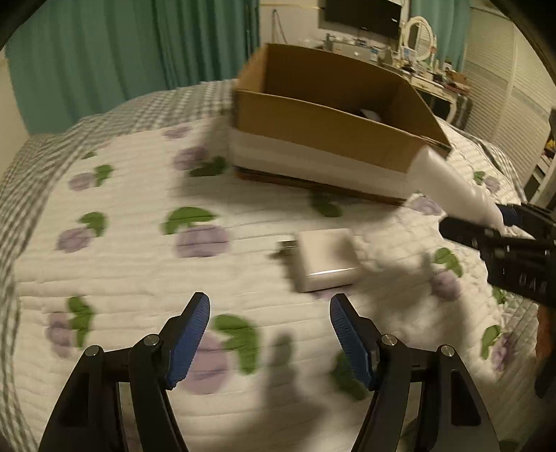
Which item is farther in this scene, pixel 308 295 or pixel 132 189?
pixel 132 189

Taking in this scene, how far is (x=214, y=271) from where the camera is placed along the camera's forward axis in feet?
0.548

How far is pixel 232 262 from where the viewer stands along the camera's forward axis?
17.7 centimetres

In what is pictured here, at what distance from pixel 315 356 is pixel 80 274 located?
0.200 metres

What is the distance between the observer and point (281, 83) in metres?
0.290

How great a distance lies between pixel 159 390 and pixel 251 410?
0.083 m

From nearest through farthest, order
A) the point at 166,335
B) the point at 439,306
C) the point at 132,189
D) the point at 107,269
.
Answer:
the point at 166,335 < the point at 107,269 < the point at 439,306 < the point at 132,189

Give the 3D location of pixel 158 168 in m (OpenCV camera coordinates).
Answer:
(-0.144, -0.072, 0.232)

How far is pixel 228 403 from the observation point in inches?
3.84

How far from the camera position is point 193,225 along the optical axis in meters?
0.194

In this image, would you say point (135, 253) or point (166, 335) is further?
point (135, 253)

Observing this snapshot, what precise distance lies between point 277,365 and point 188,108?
0.388m

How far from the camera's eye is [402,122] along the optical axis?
0.834ft

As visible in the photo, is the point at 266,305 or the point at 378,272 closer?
the point at 266,305

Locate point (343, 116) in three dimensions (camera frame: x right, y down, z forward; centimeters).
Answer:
(5.2, -8.7, 15.3)

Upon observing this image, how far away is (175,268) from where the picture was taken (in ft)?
0.528

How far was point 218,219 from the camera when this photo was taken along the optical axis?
7.97 inches

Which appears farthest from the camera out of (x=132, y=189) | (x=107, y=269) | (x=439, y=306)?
(x=132, y=189)

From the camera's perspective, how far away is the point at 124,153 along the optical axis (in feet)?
0.796

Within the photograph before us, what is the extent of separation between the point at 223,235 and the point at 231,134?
0.308 feet

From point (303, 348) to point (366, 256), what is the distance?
0.104 metres

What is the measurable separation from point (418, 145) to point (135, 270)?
0.879ft

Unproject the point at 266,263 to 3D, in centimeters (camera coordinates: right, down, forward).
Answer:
(-1.0, 3.1, 18.1)
